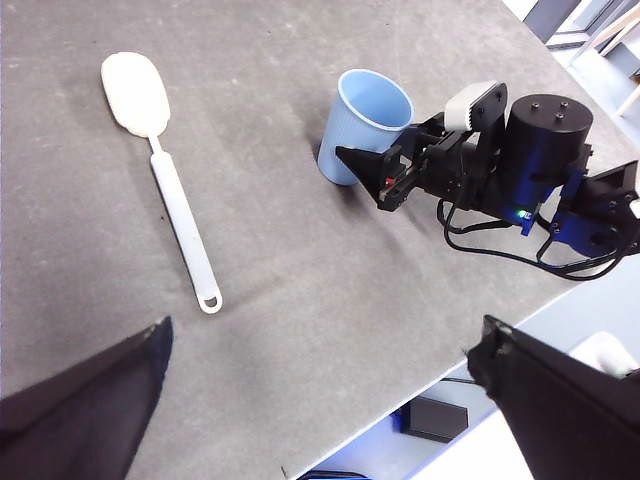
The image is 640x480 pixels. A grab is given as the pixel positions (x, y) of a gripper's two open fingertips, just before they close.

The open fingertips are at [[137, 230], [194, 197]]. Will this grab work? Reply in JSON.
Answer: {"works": false, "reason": "off_balance"}

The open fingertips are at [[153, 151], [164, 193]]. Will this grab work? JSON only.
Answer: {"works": false, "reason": "too_narrow"}

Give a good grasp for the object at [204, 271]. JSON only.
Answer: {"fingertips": [[126, 153], [183, 140]]}

